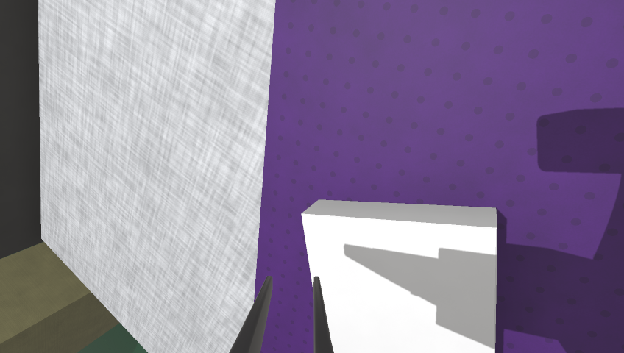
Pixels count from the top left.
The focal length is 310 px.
### What depth does the camera see the box at pixel (405, 275) at in inches?
Approx. 8.9 inches.

### What distance is the point at (73, 133) from the camera at in inches?
Approx. 17.4 inches.

### Tell me how far into the scene the point at (62, 60) sits, measured from the camera. In inches, please.
Approx. 15.9 inches.

### Is the point at (519, 313) in front of the point at (51, 20), as seen from the camera? True or false?
True.

### How far back from the lens is the point at (474, 20) in inches?
Approx. 7.5 inches.

### The point at (16, 264) or the point at (247, 49), which one's closer?
The point at (247, 49).

